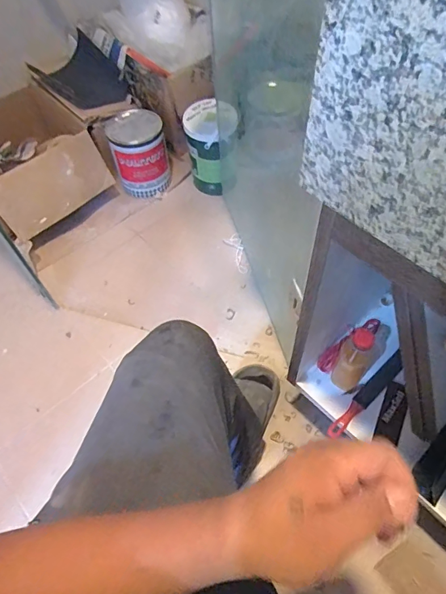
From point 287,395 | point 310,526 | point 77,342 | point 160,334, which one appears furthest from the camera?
point 77,342

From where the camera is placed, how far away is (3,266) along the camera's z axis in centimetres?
119.3

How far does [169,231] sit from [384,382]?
72.6 cm

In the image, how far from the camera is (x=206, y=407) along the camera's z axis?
430mm

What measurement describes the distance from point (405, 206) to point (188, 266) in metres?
0.876

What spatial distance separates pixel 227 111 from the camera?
1.175 m

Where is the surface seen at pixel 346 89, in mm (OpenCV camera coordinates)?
(84, -141, 287)

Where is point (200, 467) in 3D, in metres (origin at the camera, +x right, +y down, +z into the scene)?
(-0.022, 0.162, 0.400)

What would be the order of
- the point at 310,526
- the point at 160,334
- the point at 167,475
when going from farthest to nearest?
the point at 160,334 > the point at 167,475 > the point at 310,526

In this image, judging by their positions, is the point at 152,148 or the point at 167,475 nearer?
the point at 167,475

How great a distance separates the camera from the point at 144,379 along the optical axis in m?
0.441

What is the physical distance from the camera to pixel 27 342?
107.1 centimetres

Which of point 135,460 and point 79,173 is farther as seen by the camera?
point 79,173

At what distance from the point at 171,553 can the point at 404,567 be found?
0.455 feet

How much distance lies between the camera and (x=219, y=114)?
1124 mm

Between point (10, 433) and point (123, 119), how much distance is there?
92.2 centimetres

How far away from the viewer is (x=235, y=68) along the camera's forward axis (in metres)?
1.251

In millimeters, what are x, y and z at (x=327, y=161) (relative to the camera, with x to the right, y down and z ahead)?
(85, -111, 343)

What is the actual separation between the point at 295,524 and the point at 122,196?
4.072 feet

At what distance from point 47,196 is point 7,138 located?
306 mm

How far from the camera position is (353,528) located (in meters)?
0.238

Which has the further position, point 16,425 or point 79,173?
point 79,173

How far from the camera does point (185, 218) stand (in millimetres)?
1245
